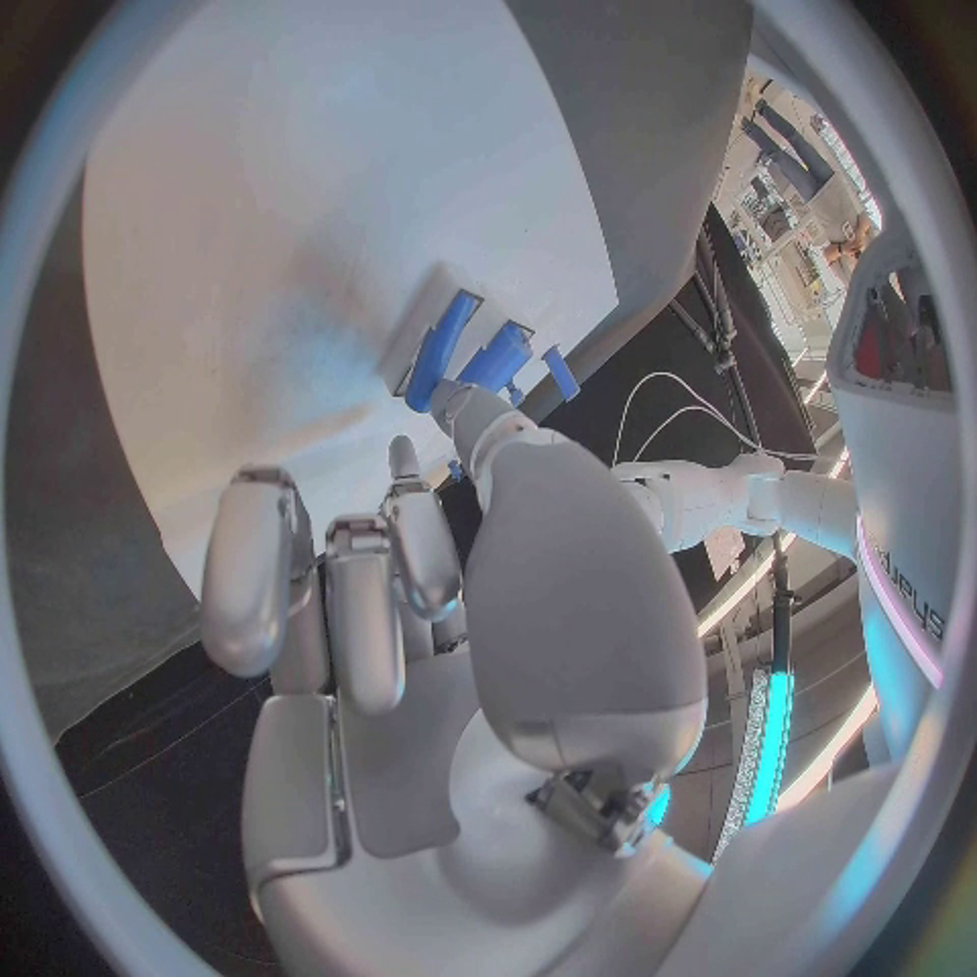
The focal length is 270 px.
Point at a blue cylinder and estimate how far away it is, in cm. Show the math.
Position in the image: (438, 353)
Endpoints: (411, 406), (465, 292)
Span in pixels = sqrt((465 - 411)**2 + (406 - 292)**2) = 126 px
Actual span ~ 4.9 cm
Depth = focal length * actual span / span in pixels = 270 * 4.9 / 126 = 10.5 cm
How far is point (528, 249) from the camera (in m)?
0.112
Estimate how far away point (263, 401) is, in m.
0.084
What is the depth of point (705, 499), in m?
0.317
